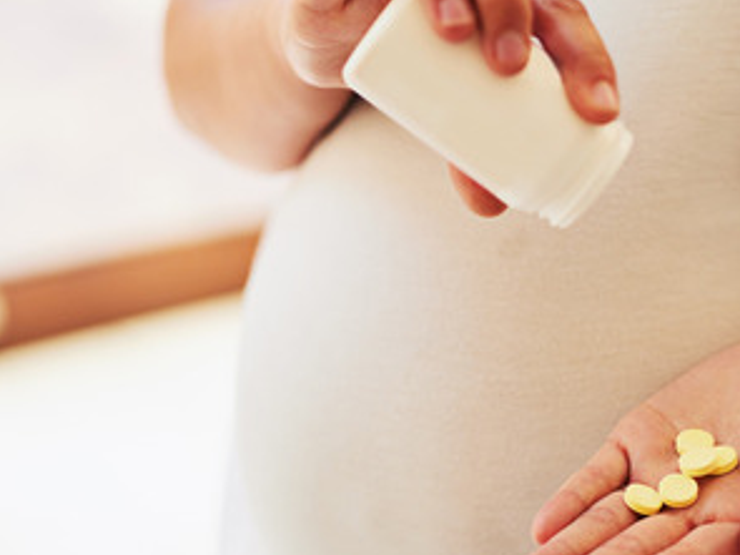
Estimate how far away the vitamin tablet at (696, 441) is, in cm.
74.1
